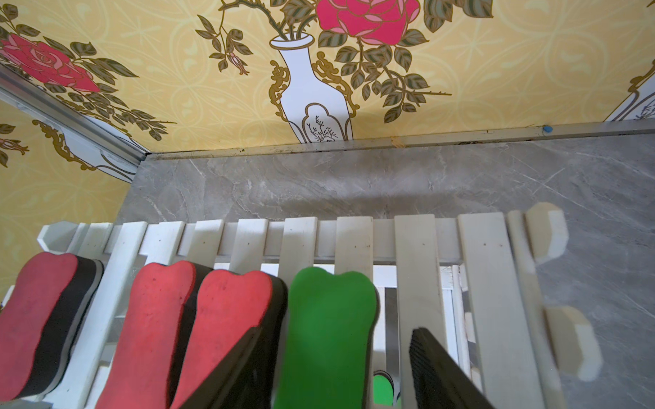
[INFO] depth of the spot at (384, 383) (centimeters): 21.0
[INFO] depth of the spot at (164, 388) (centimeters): 10.7
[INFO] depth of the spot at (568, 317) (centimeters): 8.6
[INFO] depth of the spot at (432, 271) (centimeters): 11.5
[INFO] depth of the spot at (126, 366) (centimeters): 11.5
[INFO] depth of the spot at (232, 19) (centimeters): 33.2
